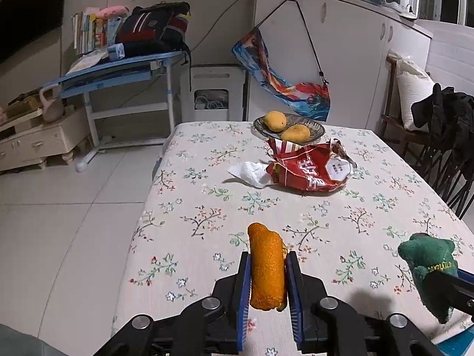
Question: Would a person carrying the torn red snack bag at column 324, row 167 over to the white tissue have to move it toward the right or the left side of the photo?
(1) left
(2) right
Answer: (1)

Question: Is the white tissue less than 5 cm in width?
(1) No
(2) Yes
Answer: (2)

